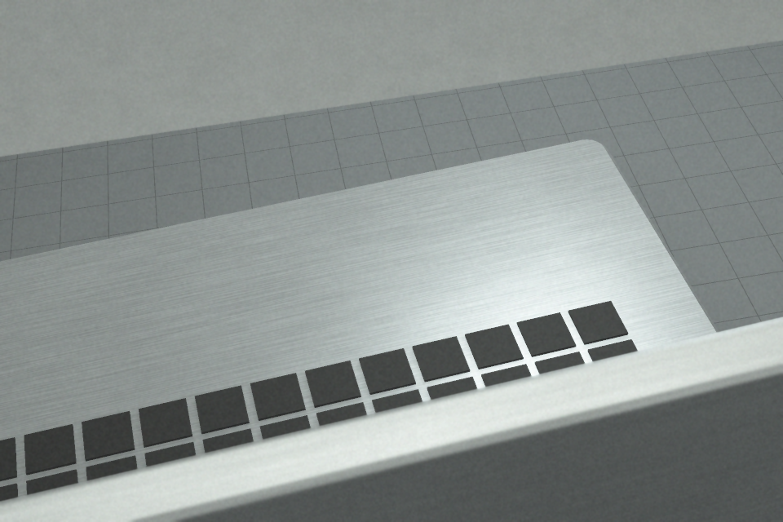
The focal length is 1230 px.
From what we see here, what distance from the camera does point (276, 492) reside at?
15.7 centimetres

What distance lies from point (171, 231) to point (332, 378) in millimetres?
101

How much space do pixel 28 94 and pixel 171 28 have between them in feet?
0.789

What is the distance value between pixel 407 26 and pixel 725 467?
167.7cm

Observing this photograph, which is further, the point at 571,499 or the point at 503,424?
the point at 571,499

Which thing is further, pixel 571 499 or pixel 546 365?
pixel 546 365

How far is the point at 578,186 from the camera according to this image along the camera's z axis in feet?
1.574

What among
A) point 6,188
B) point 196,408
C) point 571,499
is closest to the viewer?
point 571,499

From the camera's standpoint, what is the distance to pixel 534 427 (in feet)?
0.530

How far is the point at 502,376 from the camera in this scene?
412 mm

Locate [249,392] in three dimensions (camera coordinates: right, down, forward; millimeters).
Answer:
(-48, 45, 414)

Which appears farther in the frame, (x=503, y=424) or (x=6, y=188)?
(x=6, y=188)

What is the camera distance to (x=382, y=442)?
160 mm

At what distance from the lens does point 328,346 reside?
0.427 meters

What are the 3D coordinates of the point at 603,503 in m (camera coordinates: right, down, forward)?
(0.034, 0.039, 0.196)

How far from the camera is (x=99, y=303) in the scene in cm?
44.8

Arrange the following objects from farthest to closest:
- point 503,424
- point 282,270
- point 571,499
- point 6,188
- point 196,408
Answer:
point 6,188 → point 282,270 → point 196,408 → point 571,499 → point 503,424

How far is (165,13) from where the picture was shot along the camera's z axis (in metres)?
1.888

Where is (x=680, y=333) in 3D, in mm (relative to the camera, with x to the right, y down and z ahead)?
(100, 25, 423)

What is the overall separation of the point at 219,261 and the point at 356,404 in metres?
0.089

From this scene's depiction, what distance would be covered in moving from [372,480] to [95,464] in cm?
25.6

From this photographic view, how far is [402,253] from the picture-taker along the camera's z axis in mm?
458

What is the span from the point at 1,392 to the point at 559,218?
0.697 ft
